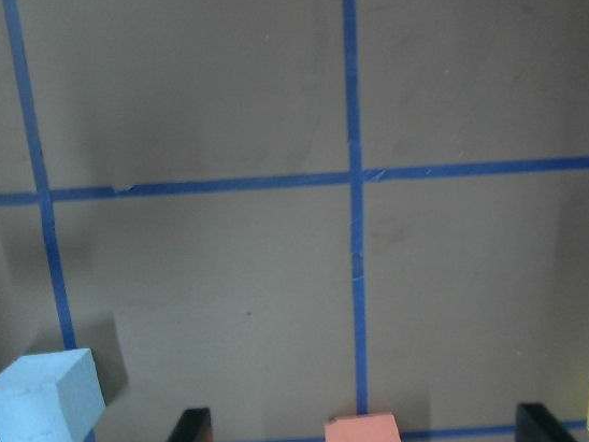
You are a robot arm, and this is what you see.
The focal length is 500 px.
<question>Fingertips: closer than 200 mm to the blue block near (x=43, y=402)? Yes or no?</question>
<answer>no</answer>
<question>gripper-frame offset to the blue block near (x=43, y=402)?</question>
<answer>217 mm to the left / 87 mm down / 195 mm forward</answer>
